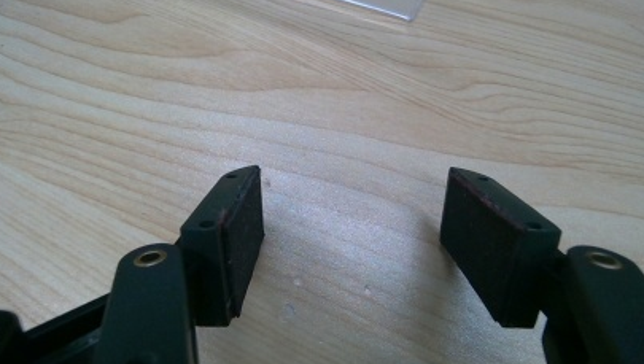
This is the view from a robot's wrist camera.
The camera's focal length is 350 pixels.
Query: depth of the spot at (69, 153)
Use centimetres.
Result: Approximately 12.5 centimetres
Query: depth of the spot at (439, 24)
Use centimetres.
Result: Approximately 16.0 centimetres
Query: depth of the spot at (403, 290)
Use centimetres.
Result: Approximately 10.4 centimetres
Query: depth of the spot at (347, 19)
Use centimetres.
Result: Approximately 16.0 centimetres
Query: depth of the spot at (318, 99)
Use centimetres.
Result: Approximately 13.8 centimetres
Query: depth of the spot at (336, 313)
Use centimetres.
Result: Approximately 10.0 centimetres
